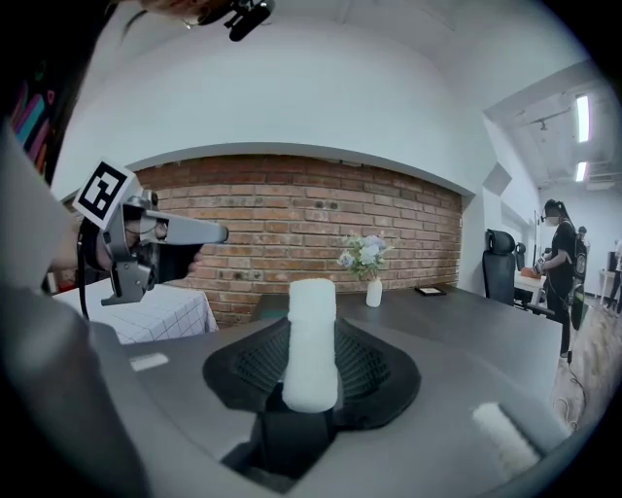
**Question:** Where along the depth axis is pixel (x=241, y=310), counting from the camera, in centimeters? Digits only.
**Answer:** 65.9

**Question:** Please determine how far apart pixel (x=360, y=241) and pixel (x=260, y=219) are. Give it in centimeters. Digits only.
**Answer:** 44.8

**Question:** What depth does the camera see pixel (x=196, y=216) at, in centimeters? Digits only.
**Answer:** 60.4

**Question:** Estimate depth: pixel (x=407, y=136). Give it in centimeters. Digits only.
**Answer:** 57.1

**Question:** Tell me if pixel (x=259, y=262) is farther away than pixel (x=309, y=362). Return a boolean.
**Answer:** True

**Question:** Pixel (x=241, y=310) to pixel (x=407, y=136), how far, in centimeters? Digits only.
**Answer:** 123.0

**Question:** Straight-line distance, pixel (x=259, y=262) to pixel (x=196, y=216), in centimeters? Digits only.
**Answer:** 39.6

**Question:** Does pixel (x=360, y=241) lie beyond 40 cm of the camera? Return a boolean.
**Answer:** True

